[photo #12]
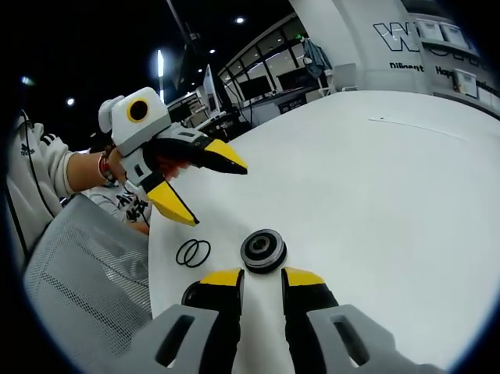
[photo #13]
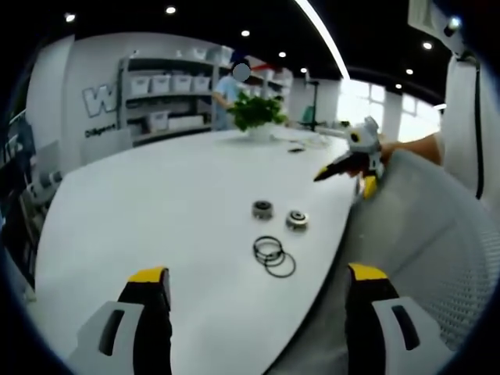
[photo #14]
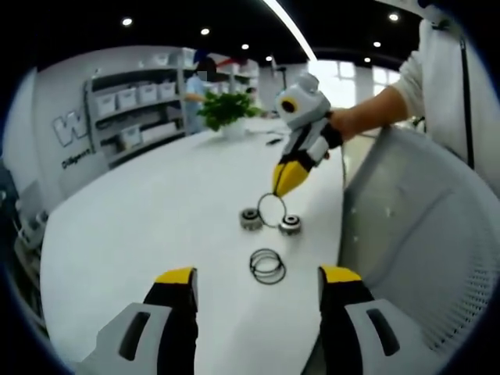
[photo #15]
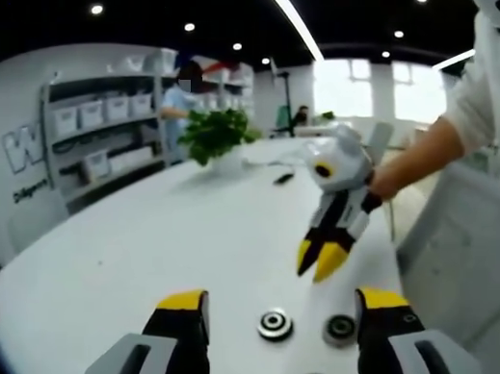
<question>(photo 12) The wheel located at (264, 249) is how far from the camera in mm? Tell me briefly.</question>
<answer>About 137 millimeters.</answer>
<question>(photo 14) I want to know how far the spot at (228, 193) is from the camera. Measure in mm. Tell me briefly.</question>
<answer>Approximately 395 millimeters.</answer>
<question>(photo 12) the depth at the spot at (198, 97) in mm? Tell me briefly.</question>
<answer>4599 millimeters.</answer>
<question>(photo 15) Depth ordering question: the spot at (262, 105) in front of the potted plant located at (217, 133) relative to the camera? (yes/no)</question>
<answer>no</answer>
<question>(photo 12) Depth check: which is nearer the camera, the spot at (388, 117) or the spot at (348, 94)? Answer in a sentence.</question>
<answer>That would be the spot at (388, 117).</answer>
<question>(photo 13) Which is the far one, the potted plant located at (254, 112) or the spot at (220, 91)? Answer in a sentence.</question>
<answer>The more distant is the spot at (220, 91).</answer>
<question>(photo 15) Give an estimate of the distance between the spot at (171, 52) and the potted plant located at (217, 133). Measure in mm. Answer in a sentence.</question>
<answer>I'd say 2577 millimeters.</answer>
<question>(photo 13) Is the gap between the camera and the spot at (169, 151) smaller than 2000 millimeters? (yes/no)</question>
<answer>yes</answer>
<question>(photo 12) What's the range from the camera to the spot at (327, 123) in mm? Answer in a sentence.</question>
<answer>It's 393 millimeters away.</answer>
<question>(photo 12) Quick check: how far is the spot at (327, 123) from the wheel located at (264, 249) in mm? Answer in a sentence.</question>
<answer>I get 393 millimeters.</answer>
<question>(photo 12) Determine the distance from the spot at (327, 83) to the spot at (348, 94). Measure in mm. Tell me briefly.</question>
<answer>About 1673 millimeters apart.</answer>
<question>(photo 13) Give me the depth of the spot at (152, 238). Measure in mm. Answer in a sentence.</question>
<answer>Its depth is about 236 millimeters.</answer>
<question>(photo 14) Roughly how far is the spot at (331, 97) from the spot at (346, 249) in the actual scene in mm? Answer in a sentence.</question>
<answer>I'd say 5473 millimeters.</answer>
